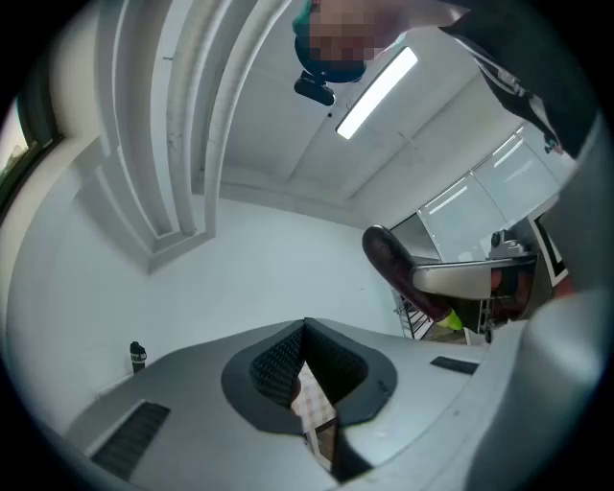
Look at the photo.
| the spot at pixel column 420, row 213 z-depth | 187.1 centimetres |
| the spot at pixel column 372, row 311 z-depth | 153.1 centimetres |
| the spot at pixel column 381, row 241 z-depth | 15.7 centimetres |
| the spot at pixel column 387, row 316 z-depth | 158.6 centimetres |
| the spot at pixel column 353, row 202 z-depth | 244.1 centimetres |
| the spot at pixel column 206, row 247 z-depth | 107.6 centimetres |
